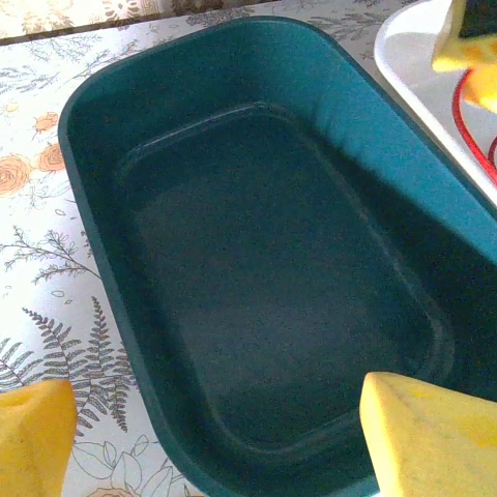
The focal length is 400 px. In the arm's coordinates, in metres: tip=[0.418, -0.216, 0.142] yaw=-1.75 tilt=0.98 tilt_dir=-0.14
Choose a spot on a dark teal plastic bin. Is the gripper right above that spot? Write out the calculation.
Dark teal plastic bin: at (290, 243)
Where the gripper would land: (232, 440)
Gap right in the picture ≈ 0.039 m
Gap up in the picture ≈ 0.107 m
Picture right, in the arm's axes = (cos(yaw), sin(yaw)) = (cos(-1.75), sin(-1.75)) = (-0.178, -0.984)
Picture up, in the arm's axes = (-sin(yaw), cos(yaw)) = (0.984, -0.178)
Move = gap right * picture right + gap up * picture up = 0.039 * (-0.178, -0.984) + 0.107 * (0.984, -0.178) = (0.098, -0.057) m
Goal = tip + move = (0.418, -0.216) + (0.098, -0.057) = (0.516, -0.273) m
Distance to move = sqrt(0.098^2 + (-0.057)^2) = 0.113 m
Lined up (within 0.02 m)? 0.113 >= 0.02, so no
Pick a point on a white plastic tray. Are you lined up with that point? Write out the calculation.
White plastic tray: at (407, 36)
Where the gripper would land: (232, 440)
Gap right in the picture ≈ 0.118 m
Gap up in the picture ≈ 0.220 m
Picture right, in the arm's axes = (cos(yaw), sin(yaw)) = (cos(-1.75), sin(-1.75)) = (-0.178, -0.984)
Picture up, in the arm's axes = (-sin(yaw), cos(yaw)) = (0.984, -0.178)
Move = gap right * picture right + gap up * picture up = 0.118 * (-0.178, -0.984) + 0.220 * (0.984, -0.178) = (0.195, -0.155) m
Goal = tip + move = (0.418, -0.216) + (0.195, -0.155) = (0.613, -0.371) m
Distance to move = sqrt(0.195^2 + (-0.155)^2) = 0.249 m
Lined up (within 0.02 m)? 0.249 >= 0.02, so no
